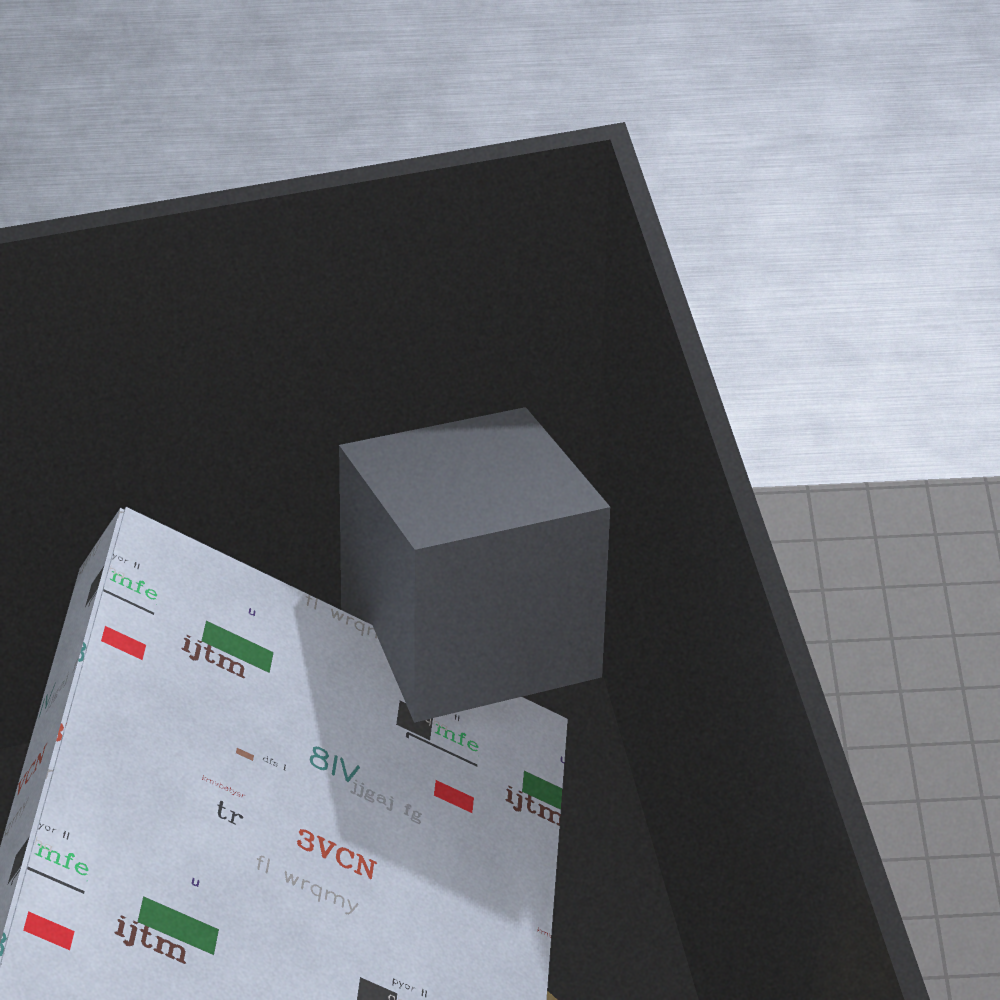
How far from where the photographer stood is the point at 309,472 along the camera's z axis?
75.2cm

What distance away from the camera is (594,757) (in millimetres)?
823

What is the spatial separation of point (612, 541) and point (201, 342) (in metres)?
0.142

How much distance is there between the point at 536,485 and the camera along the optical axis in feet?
2.096

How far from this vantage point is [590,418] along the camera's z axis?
2.497ft

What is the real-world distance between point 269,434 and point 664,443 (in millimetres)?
116

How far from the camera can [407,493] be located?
0.635 meters

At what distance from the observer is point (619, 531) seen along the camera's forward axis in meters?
0.764

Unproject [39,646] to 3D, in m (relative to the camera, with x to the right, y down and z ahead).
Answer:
(-0.130, 0.041, 0.789)

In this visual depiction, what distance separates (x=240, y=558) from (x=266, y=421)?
2.36 inches

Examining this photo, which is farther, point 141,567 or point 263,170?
point 263,170

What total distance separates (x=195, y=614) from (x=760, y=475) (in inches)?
42.12

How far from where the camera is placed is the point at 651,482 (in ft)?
2.306

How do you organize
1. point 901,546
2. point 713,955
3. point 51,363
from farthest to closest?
point 901,546 → point 713,955 → point 51,363

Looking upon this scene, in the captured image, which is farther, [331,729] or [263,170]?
[263,170]

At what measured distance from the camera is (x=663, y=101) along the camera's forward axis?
6.082ft

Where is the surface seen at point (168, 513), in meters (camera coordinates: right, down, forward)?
(-0.089, 0.004, 0.752)
